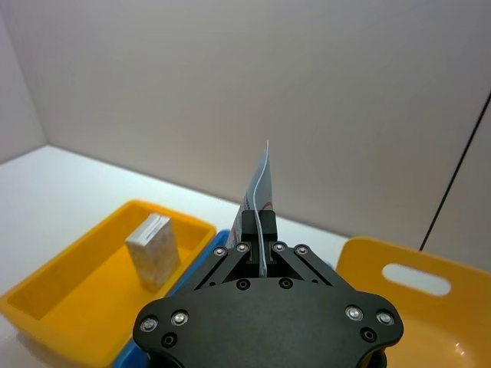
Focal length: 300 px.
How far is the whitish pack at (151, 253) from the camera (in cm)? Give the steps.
Real size: about 6.5 cm
Opposite edges: (132, 261), (176, 244)
Size in the image = sqrt((176 - 132)^2 + (261 - 244)^2) = 47 px
Depth = focal length * real size / size in the image = 300 * 6.5 / 47 = 41.5 cm
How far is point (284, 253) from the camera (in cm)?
14.7
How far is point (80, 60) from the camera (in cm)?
58.8
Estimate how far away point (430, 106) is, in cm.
38.3
